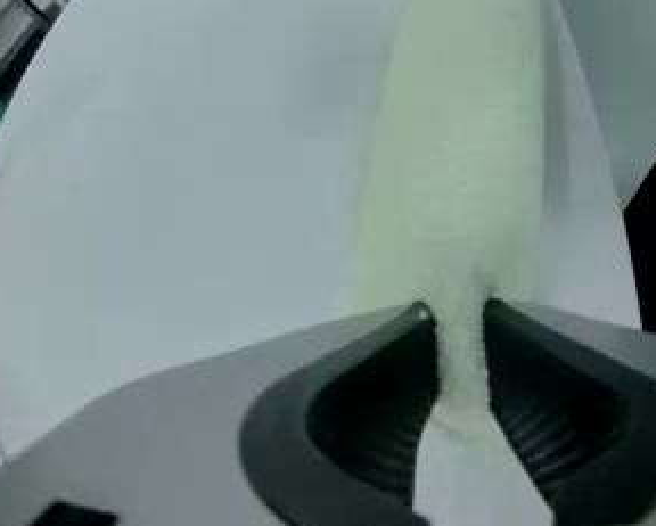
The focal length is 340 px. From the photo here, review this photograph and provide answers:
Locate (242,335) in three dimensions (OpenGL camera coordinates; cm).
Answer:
(-4.7, -4.0, -20.6)

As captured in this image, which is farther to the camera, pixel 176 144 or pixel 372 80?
pixel 176 144

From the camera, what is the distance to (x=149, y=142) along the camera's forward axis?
26.1 centimetres

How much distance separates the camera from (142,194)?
25.3 centimetres

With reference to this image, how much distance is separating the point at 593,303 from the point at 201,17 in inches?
14.84

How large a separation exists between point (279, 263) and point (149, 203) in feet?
0.379

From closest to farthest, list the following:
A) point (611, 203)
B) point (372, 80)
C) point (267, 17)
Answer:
1. point (611, 203)
2. point (372, 80)
3. point (267, 17)

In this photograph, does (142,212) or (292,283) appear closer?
(292,283)

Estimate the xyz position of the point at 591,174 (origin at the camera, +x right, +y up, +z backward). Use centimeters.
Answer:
(13.7, 3.9, -14.2)

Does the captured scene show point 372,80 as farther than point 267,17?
No

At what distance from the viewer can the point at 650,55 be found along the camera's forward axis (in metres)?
0.680

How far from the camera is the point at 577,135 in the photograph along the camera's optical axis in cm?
14.5

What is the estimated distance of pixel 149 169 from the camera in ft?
0.836

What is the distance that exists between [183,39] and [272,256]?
22.6 cm

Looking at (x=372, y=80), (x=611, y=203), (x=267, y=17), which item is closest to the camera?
(x=611, y=203)

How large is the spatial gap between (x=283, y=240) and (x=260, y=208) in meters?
0.026

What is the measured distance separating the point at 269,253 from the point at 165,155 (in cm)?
12.0

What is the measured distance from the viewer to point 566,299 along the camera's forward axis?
0.472ft

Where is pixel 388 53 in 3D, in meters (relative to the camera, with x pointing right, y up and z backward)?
(0.033, 0.136, -0.196)

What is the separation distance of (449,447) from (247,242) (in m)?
0.150

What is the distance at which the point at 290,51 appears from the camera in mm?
225

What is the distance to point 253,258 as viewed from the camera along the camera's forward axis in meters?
0.209

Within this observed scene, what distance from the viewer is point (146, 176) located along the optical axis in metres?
0.254
